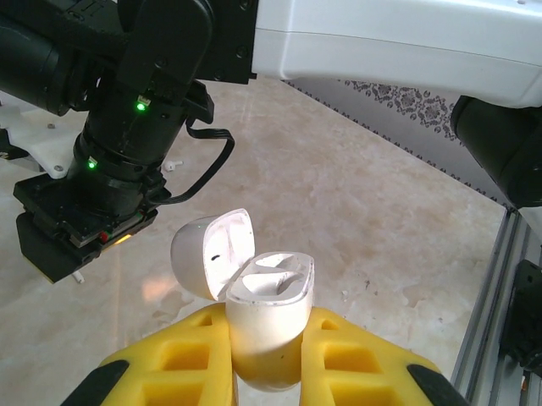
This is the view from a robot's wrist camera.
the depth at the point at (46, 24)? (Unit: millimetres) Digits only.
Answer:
168
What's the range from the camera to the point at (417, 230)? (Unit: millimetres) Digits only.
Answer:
537
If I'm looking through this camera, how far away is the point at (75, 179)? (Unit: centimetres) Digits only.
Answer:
23.0
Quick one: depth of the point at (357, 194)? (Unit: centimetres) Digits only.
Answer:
57.1
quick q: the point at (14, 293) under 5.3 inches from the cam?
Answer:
no
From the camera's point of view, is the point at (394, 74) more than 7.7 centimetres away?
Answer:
yes
